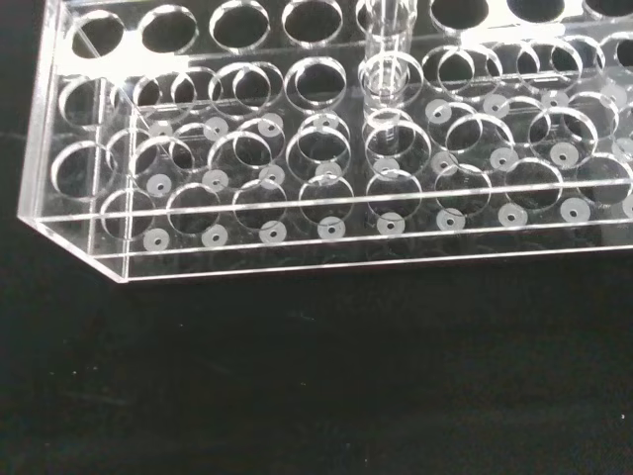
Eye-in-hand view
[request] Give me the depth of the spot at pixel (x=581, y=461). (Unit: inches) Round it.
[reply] 8
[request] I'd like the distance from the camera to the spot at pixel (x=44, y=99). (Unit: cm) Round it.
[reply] 19
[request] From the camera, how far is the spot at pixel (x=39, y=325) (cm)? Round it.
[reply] 24
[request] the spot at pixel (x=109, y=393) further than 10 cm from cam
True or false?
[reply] True
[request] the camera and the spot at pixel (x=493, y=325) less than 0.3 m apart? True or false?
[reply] True
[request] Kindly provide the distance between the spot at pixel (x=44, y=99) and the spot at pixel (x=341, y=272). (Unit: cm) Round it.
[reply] 12
